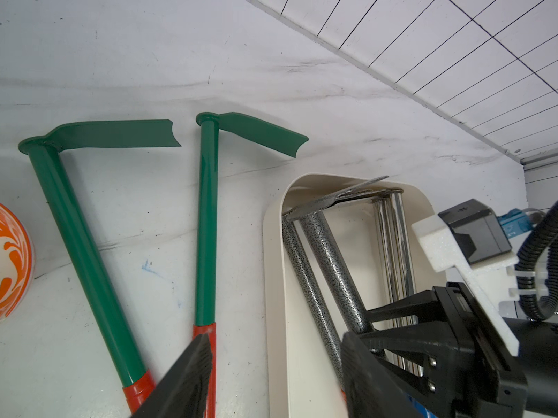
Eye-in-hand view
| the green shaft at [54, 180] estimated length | 22.4 cm |
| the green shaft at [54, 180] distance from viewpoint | 21.5 cm |
